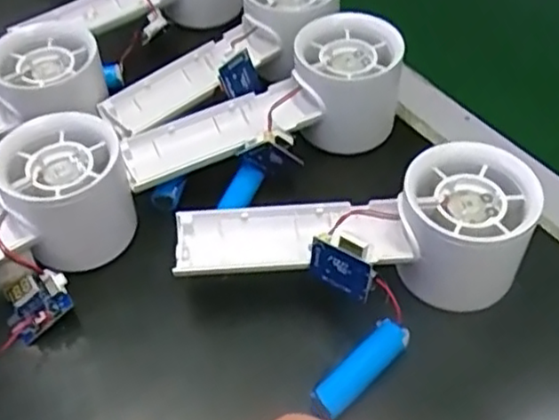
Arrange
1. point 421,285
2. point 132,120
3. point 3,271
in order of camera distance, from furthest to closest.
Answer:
point 132,120 > point 3,271 > point 421,285

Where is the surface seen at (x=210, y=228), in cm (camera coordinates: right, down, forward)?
(-3.3, 0.9, 32.6)

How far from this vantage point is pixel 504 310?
1.087 feet

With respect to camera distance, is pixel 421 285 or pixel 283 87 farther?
pixel 283 87

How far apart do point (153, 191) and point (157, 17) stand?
141mm

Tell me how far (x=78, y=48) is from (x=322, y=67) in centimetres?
13.4

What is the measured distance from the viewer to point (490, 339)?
1.085 feet

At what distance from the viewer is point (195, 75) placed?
0.41 meters

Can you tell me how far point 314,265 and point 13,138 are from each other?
154 millimetres

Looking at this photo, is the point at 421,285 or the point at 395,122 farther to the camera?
the point at 395,122

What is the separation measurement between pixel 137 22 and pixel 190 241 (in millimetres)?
184

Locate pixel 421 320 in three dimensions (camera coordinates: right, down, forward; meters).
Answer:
(0.068, 0.053, 0.328)

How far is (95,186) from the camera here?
0.30 metres

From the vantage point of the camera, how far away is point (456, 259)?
1.000 ft

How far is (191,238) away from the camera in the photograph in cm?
32.7

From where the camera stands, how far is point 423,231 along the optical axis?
29.7 cm

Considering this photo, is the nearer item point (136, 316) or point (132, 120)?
point (136, 316)

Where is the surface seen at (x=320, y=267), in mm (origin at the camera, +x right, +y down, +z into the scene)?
(17, 25, 294)

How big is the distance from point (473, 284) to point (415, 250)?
3.6 cm

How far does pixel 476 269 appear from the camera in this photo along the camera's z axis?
12.17 inches

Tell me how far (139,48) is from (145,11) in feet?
0.09

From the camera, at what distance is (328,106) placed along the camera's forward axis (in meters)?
0.37

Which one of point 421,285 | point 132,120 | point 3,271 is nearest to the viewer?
point 421,285
